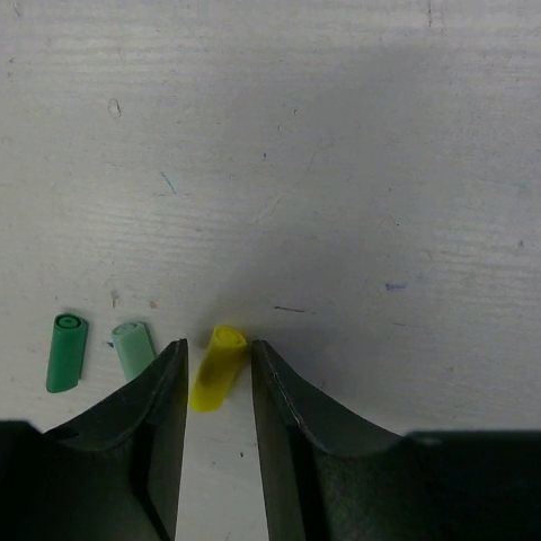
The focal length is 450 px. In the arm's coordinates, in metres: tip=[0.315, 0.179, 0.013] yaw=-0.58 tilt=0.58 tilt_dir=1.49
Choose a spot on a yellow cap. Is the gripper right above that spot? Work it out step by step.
Yellow cap: at (225, 357)
Spot straight below the gripper: (218, 330)
Gap right in the image ≈ 0.004 m
Gap up in the image ≈ -0.007 m
Image right, in the arm's axes = (cos(yaw), sin(yaw)) = (cos(-0.58), sin(-0.58)) = (0.836, -0.548)
Image up, in the arm's axes = (-sin(yaw), cos(yaw)) = (0.548, 0.836)
Move = gap right × image right + gap up × image up = 0.004 × (0.836, -0.548) + (-0.007) × (0.548, 0.836) = (0.000, -0.008) m
Goal = tip + move = (0.315, 0.179) + (0.000, -0.008) = (0.315, 0.171) m
Length of the move = √(0.000² + (-0.008)²) = 0.008 m
Lined up (within 0.02 m)? 0.008 < 0.02, so yes
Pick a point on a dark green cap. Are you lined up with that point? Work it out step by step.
Dark green cap: at (70, 327)
Spot straight below the gripper: (218, 330)
Gap right in the image ≈ -0.057 m
Gap up in the image ≈ -0.006 m
Image right, in the arm's axes = (cos(yaw), sin(yaw)) = (cos(-0.58), sin(-0.58)) = (0.836, -0.548)
Image up, in the arm's axes = (-sin(yaw), cos(yaw)) = (0.548, 0.836)
Move = gap right × image right + gap up × image up = -0.057 × (0.836, -0.548) + (-0.006) × (0.548, 0.836) = (-0.051, 0.026) m
Goal = tip + move = (0.315, 0.179) + (-0.051, 0.026) = (0.264, 0.205) m
Length of the move = √((-0.051)² + 0.026²) = 0.057 m
Lined up (within 0.02 m)? 0.057 ≥ 0.02, so no
